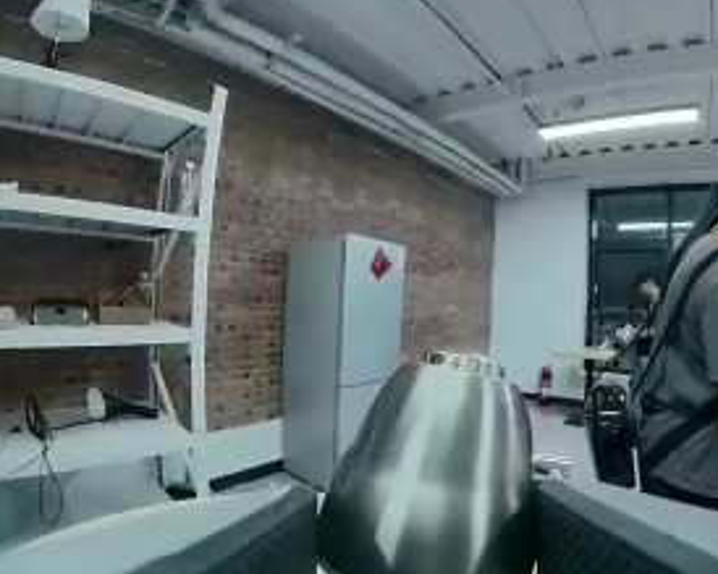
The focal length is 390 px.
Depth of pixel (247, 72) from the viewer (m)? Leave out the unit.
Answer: 2.258
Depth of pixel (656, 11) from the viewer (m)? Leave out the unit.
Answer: 1.550
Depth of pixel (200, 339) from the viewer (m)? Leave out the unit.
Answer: 1.444
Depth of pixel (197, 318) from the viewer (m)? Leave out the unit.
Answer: 1.434
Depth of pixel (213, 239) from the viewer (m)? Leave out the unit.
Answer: 2.152
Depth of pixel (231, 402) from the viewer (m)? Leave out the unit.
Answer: 2.225
